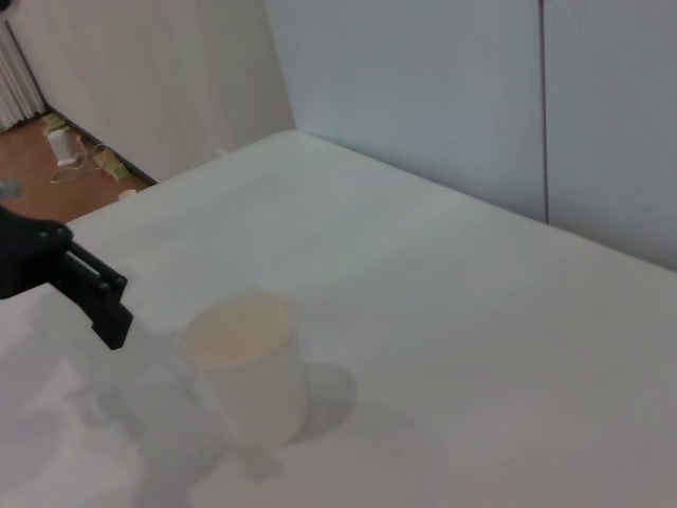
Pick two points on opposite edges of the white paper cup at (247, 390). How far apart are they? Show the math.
True size ≈ 9.4 cm
Edge pixels: (231, 296), (258, 447)
Size in the image = √((258 - 231)² + (447 - 296)²) = 153 px
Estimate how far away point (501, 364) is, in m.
0.421
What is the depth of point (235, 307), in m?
0.397
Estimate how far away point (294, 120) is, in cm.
84.7
